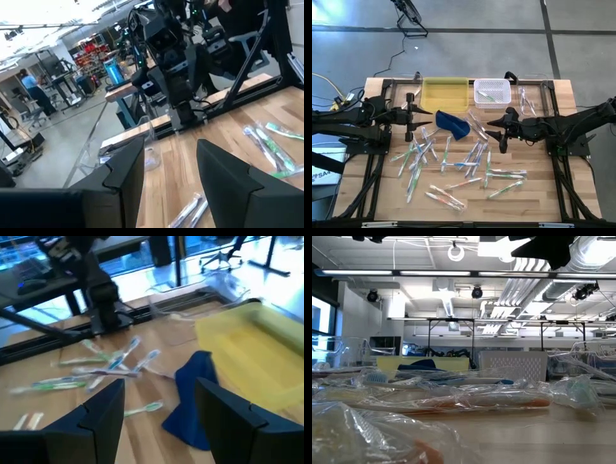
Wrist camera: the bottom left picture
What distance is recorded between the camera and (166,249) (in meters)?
3.38

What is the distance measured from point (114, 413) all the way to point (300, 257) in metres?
3.95

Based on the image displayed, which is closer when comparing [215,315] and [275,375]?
[275,375]

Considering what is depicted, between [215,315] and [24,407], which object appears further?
[215,315]

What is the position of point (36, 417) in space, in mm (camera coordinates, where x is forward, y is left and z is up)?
(411, 239, -139)

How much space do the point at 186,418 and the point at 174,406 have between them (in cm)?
4.8

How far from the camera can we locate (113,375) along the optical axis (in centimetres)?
48.0

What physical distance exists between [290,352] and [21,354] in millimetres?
706

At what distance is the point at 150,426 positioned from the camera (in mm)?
373

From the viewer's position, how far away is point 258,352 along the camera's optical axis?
487mm

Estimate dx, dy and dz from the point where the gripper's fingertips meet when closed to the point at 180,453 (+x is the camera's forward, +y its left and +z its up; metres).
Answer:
(0.221, -0.040, -0.148)

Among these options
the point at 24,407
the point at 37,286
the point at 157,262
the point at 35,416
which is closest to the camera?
the point at 35,416

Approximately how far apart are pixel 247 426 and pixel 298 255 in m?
4.06

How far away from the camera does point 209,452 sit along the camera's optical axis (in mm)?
327

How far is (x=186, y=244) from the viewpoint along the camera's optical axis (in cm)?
351.6

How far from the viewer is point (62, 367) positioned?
0.53 m

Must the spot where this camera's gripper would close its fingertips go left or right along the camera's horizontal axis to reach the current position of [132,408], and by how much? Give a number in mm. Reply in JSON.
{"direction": "left", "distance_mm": 45}

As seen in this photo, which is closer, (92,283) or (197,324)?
(197,324)

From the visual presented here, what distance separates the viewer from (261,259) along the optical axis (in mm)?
3225

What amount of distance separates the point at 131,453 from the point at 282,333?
43.3cm

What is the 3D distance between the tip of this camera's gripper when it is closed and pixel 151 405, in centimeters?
30.9

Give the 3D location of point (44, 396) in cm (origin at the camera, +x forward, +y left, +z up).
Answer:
(46.2, 25.0, -10.8)

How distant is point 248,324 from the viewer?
1.852 feet

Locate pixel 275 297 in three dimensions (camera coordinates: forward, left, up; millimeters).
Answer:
(2327, -1374, 582)

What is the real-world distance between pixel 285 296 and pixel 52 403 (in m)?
2.63

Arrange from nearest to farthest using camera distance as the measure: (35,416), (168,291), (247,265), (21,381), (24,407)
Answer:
1. (35,416)
2. (24,407)
3. (21,381)
4. (168,291)
5. (247,265)

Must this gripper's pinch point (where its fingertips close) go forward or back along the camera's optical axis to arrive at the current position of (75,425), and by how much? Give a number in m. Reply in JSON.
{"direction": "back", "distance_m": 0.051}
